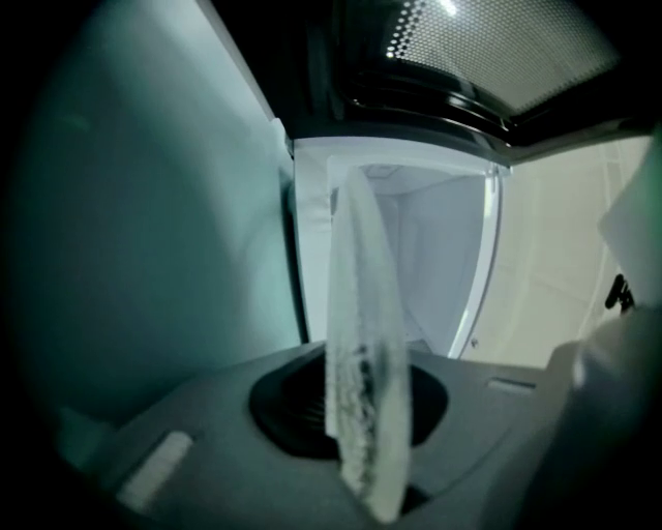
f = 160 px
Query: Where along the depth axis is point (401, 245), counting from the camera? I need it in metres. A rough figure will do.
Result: around 0.37 m
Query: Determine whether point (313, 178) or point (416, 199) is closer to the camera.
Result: point (313, 178)
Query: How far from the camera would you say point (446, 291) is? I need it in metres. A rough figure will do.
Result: around 0.20 m
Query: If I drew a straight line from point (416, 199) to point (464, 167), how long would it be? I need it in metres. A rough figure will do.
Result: around 0.17 m
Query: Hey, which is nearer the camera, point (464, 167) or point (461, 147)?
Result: point (461, 147)
